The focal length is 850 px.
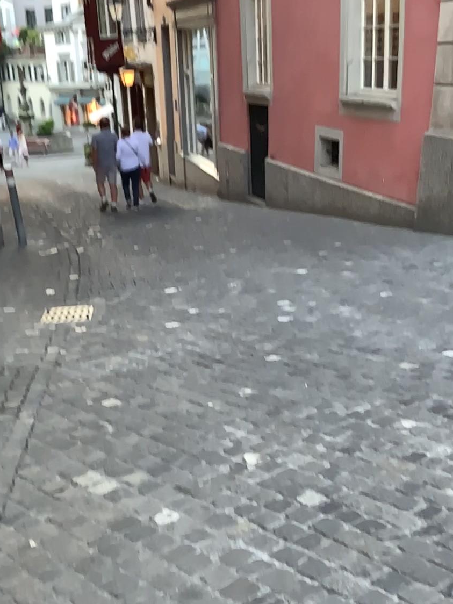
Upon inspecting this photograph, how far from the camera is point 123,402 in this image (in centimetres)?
423

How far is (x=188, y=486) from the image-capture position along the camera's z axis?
3.22 metres

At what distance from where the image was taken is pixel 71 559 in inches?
107

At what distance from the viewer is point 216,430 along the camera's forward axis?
3790 millimetres

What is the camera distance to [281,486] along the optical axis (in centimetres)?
318

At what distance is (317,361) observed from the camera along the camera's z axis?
4701 millimetres

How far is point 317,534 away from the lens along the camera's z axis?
2.80 metres
